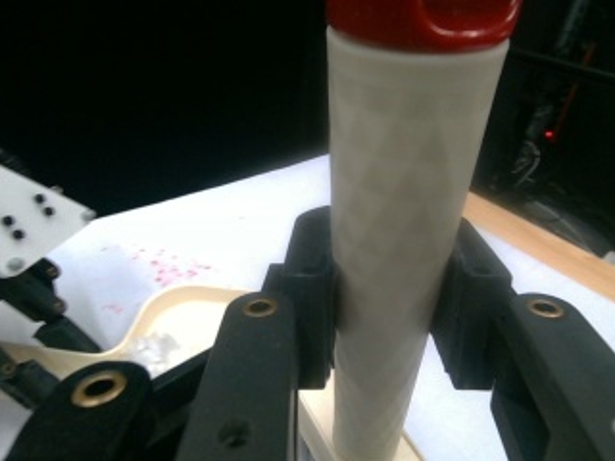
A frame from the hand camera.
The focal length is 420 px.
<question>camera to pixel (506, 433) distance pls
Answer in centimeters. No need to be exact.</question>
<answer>The camera is 7 centimeters from pixel (506, 433).</answer>
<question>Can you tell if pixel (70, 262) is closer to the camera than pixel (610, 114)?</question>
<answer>yes</answer>
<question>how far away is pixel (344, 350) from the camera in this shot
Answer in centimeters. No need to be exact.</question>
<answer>The camera is 10 centimeters from pixel (344, 350).</answer>
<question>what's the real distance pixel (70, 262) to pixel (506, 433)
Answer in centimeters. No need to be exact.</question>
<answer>39 centimeters or so.</answer>
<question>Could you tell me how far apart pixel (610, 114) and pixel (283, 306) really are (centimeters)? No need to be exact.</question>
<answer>I get 197 centimeters.</answer>
